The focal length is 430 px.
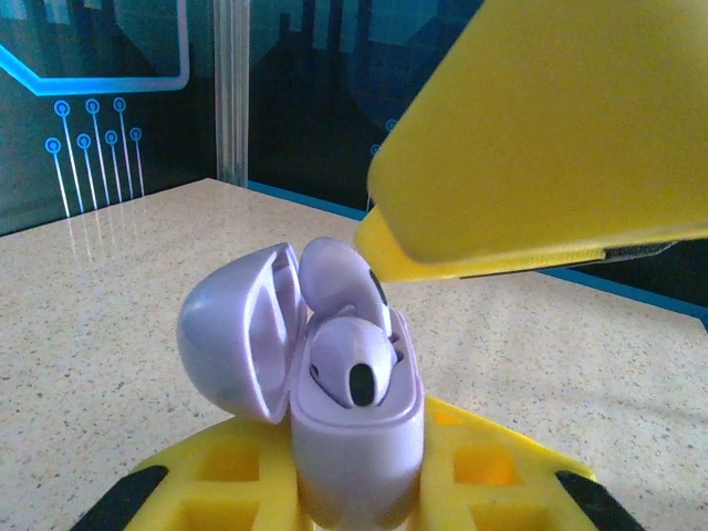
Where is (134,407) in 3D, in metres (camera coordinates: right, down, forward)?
(-0.143, 0.093, 0.278)

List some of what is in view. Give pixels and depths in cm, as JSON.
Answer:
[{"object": "case", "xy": [360, 443], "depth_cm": 5.6}]

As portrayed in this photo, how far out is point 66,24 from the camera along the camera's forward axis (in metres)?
0.464

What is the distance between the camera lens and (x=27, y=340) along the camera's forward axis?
0.322 meters

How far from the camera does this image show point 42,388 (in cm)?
28.2

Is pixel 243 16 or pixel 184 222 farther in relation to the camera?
pixel 243 16

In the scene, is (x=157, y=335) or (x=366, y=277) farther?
(x=157, y=335)

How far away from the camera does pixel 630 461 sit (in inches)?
11.18

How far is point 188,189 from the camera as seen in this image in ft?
2.153

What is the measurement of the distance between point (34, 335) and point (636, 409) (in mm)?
467

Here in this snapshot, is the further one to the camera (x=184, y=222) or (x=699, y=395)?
(x=184, y=222)

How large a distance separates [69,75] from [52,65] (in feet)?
0.062

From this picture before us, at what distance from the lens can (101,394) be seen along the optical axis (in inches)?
11.17

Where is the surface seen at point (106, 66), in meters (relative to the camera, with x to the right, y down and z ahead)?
(-0.299, -0.240, 0.516)

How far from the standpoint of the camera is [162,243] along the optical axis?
1.595 ft

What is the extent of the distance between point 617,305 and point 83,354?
1.710 ft

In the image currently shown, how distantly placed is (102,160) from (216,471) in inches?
23.07

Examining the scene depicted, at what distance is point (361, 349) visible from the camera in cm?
6.0
